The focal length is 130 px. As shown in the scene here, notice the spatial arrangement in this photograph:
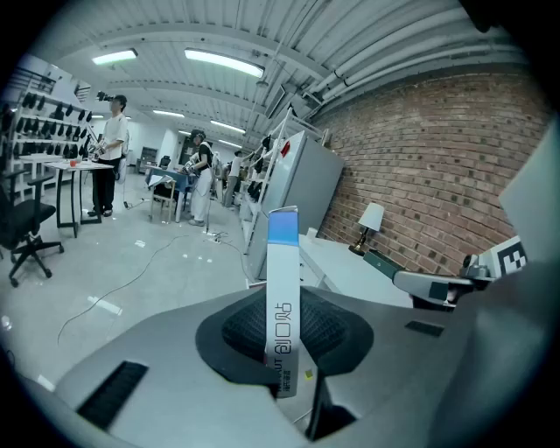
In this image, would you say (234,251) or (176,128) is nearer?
(234,251)

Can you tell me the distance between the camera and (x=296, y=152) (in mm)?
1119

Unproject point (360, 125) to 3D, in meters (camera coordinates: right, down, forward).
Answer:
(0.978, -1.174, 1.249)

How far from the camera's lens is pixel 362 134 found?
1.217m

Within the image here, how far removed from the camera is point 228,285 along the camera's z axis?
49.08 inches

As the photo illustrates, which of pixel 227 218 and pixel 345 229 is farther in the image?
pixel 227 218

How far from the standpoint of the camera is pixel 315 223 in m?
1.463

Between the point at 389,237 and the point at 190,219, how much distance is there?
119.26 inches

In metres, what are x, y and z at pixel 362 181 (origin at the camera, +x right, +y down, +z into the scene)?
(0.820, -0.406, 1.166)

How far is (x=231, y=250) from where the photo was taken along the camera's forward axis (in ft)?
6.217

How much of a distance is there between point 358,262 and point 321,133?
189.2 centimetres

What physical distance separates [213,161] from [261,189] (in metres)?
1.060

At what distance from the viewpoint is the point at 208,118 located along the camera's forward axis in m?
3.865

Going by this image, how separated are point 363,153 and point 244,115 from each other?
4.252 meters

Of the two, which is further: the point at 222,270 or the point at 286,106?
the point at 286,106

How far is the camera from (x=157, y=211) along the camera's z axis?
2.053 meters

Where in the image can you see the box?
[282,289]

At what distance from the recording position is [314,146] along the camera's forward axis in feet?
3.777
